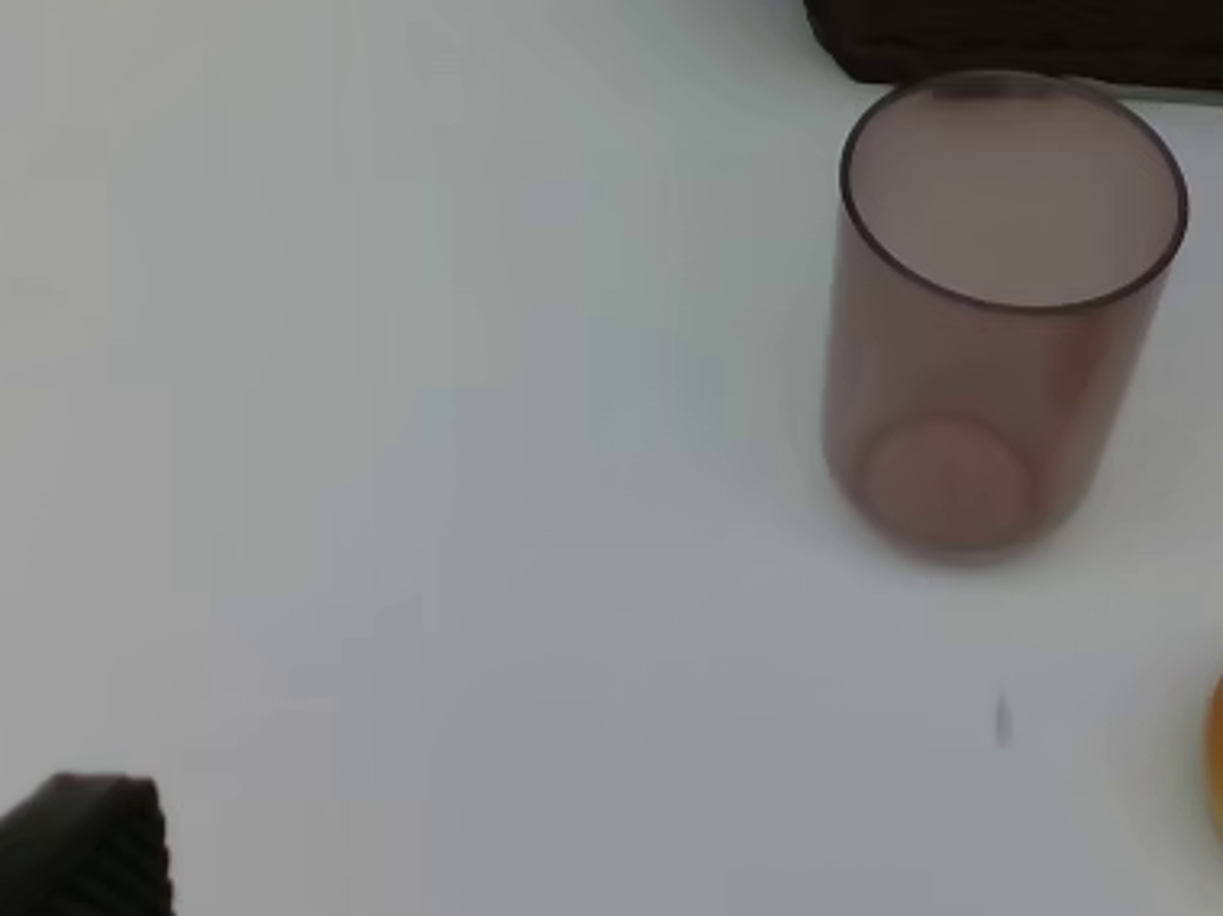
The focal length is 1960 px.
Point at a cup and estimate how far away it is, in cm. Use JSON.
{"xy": [1008, 198], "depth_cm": 43.5}
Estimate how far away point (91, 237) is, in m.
0.51
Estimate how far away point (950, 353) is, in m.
0.39
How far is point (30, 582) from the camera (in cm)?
44.4
